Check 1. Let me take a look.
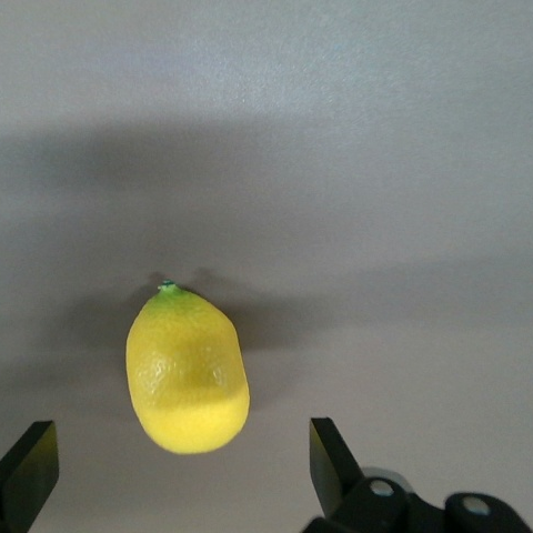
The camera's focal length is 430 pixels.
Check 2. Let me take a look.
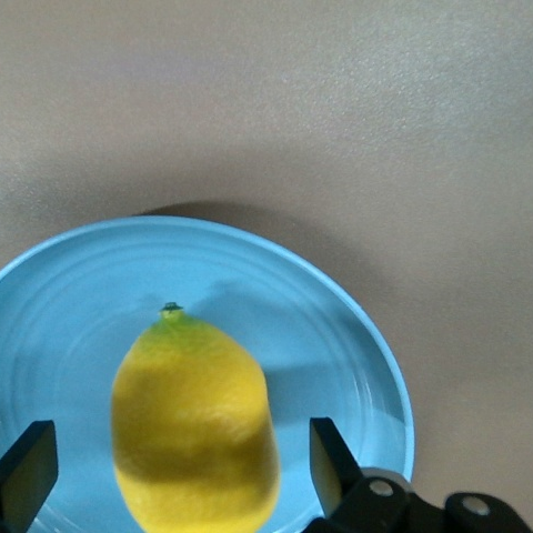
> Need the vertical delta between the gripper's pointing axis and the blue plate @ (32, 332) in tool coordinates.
Up: 2.9 centimetres.
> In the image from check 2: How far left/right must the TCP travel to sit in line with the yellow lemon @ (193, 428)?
Right: 0.5 centimetres.
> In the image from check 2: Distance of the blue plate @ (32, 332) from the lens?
18.7 centimetres.
